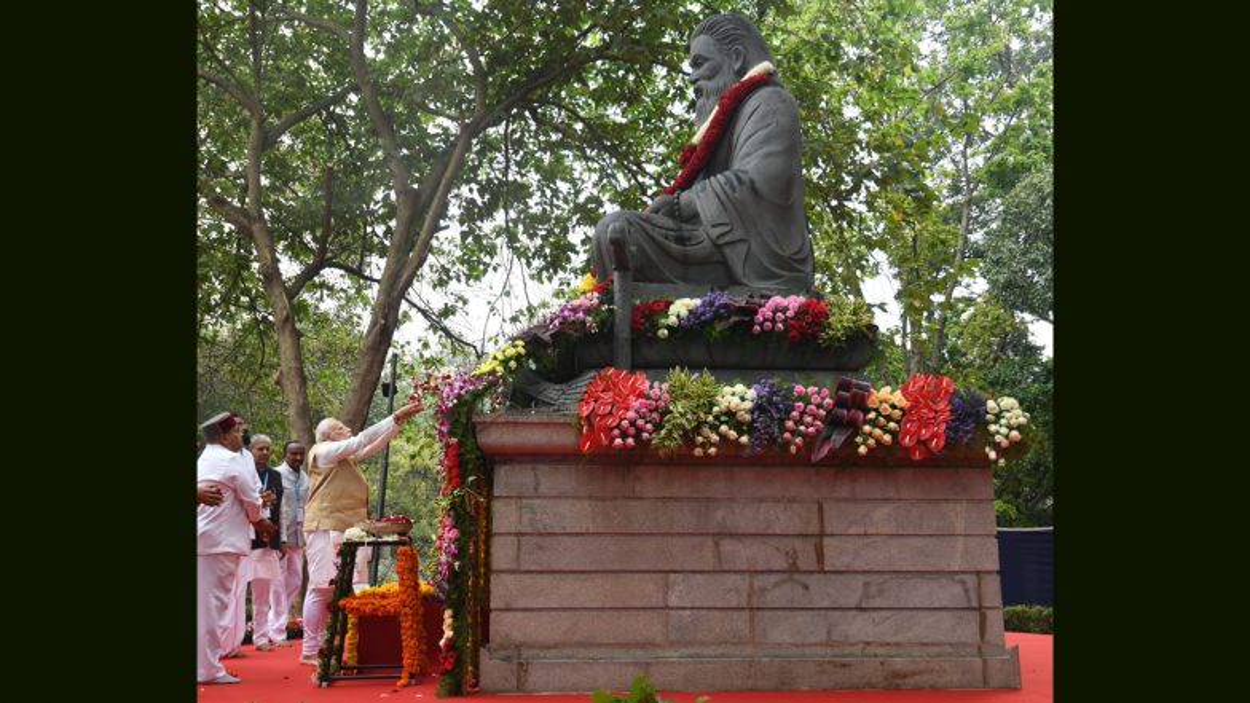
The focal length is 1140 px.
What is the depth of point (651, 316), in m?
7.41
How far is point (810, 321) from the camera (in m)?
7.33
